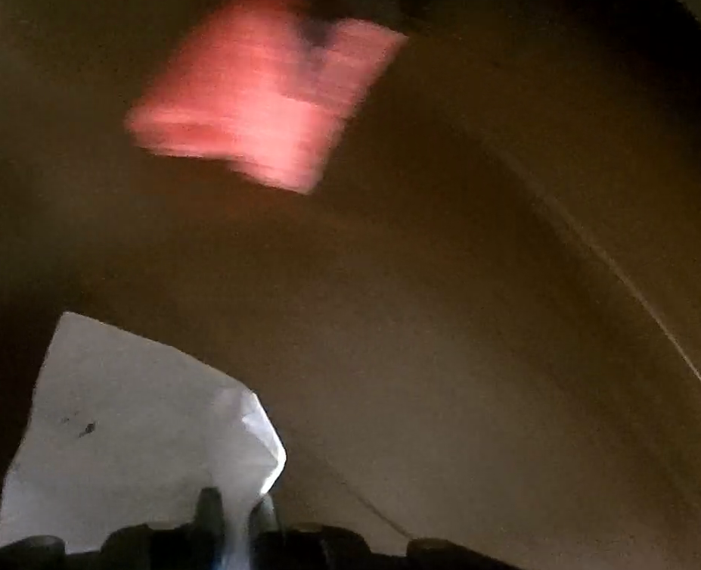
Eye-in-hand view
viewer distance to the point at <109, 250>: 18 cm
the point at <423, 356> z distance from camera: 20 cm
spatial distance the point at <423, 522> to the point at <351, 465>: 4 cm
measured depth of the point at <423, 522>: 19 cm
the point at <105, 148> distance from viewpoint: 18 cm
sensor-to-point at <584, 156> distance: 24 cm
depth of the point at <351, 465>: 19 cm
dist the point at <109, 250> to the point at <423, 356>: 12 cm
